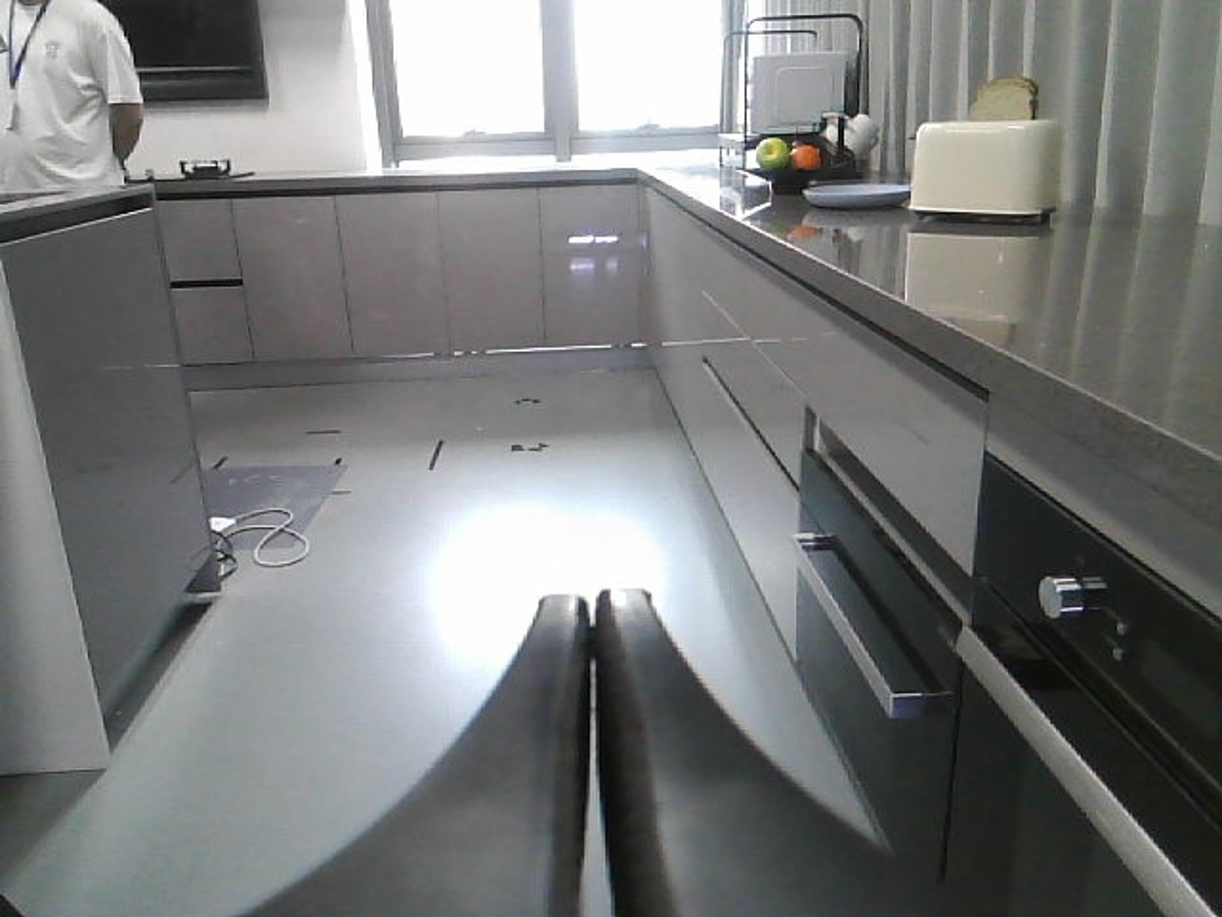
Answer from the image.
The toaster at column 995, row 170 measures 0.15 m across.
